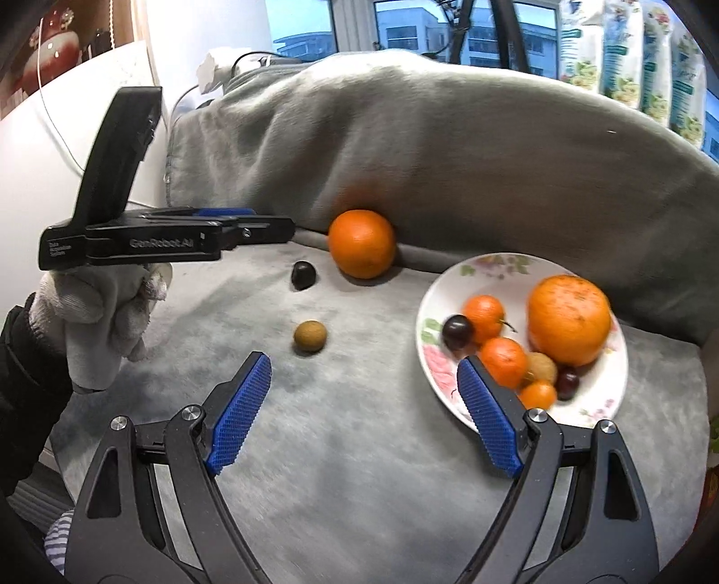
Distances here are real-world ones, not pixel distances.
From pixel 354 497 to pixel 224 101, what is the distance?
0.385 meters

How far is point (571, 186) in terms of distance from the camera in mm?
158

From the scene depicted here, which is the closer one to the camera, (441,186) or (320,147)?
(441,186)

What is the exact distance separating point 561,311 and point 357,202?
20.7 cm

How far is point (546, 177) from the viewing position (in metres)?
0.165

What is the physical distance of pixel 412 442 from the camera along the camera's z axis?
0.515 ft

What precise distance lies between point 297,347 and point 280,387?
3.8 centimetres

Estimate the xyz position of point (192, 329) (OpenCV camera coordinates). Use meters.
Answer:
(-0.178, 0.048, 0.249)

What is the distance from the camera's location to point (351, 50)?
71.9 centimetres

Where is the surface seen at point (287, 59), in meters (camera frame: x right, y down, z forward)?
(-0.102, -0.307, 0.276)

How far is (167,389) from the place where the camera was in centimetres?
19.7

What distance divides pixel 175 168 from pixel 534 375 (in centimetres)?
51.6

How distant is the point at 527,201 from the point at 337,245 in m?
0.173

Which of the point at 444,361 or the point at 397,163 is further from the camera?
the point at 397,163

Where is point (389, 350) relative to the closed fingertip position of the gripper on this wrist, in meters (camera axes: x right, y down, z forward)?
(0.021, 0.016, 0.084)

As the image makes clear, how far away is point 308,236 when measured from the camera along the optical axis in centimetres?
33.0

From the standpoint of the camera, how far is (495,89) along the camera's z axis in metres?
0.143

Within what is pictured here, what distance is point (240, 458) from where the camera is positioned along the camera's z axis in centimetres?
15.3

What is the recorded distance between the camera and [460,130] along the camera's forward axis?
172 millimetres

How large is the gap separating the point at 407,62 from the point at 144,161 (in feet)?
1.461

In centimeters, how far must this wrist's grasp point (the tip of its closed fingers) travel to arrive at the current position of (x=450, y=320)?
8.0

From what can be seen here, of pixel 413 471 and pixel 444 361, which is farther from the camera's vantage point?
pixel 444 361

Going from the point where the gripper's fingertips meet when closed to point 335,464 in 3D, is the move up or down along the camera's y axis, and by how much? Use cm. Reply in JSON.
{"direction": "down", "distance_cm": 8.0}

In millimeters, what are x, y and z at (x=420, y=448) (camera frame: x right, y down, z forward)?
(38, 106, 153)

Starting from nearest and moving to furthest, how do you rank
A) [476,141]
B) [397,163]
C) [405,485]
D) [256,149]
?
[405,485] < [476,141] < [397,163] < [256,149]

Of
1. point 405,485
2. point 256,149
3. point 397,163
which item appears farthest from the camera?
point 256,149

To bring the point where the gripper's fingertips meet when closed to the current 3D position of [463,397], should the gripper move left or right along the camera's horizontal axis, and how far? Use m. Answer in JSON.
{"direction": "right", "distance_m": 0.042}
